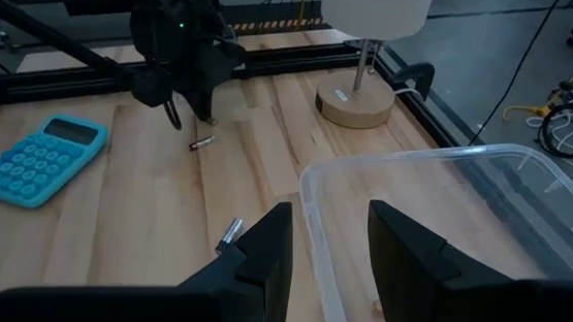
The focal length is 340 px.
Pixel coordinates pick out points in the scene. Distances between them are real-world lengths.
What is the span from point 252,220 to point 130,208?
16.3 centimetres

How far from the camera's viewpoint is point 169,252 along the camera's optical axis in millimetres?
408

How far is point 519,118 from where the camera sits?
2016 mm

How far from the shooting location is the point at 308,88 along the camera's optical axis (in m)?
0.664

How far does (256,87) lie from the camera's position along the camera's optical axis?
0.660 metres

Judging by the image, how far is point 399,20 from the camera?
0.457 metres

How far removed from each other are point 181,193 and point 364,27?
348mm

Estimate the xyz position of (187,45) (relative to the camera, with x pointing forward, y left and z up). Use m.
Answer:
(0.445, 0.131, 0.153)

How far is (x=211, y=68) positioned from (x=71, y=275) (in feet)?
1.003

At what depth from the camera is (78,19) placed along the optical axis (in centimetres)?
85.2

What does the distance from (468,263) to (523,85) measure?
2833mm

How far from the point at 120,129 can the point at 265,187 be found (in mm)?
273

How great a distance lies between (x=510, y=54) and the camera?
8.621 ft

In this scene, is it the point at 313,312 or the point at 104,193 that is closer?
the point at 313,312

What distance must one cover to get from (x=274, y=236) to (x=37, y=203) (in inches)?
18.80

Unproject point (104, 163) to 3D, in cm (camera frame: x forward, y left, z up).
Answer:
(50.6, 27.2, -0.4)

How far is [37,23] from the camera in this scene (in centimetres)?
53.0

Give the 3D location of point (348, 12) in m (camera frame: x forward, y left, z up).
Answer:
(0.468, -0.087, 0.209)

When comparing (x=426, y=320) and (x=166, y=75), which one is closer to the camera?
(x=426, y=320)

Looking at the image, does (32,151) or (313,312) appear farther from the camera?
(32,151)

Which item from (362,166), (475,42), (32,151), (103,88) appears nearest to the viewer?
(362,166)

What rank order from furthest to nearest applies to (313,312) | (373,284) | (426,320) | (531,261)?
(531,261), (373,284), (313,312), (426,320)

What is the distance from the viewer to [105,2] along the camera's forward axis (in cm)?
82.1
